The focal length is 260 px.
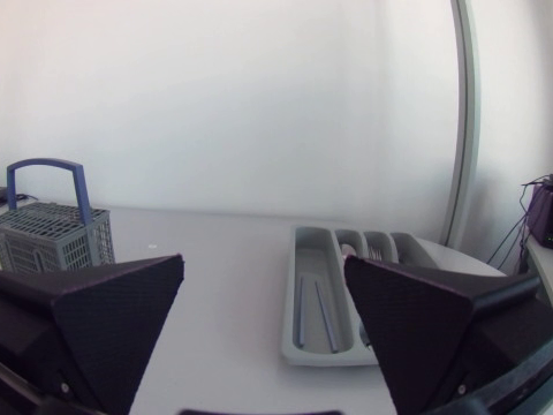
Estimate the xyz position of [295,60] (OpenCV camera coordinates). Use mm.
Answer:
(61, -442, 702)

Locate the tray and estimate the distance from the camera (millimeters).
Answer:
(305, 293), 417 millimeters

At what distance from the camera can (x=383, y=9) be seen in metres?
0.65

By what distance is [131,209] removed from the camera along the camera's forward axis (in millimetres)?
773

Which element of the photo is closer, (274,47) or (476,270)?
(476,270)

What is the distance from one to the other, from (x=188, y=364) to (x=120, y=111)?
791 mm

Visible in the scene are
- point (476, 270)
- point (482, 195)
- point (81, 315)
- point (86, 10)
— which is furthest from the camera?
point (482, 195)

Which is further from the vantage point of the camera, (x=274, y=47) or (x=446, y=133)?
(x=446, y=133)

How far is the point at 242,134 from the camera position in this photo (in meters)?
0.76

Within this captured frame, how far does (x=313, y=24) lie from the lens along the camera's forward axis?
67.0 centimetres

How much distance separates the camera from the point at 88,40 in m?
0.62

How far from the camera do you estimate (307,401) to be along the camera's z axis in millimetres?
214

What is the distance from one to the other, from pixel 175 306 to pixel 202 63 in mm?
679

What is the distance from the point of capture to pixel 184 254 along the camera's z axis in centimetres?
52.1

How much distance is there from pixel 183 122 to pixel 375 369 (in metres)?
0.77

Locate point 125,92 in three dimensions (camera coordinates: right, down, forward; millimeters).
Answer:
(-494, -371, 693)

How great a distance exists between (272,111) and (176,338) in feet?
2.14

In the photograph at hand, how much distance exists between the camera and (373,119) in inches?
30.01
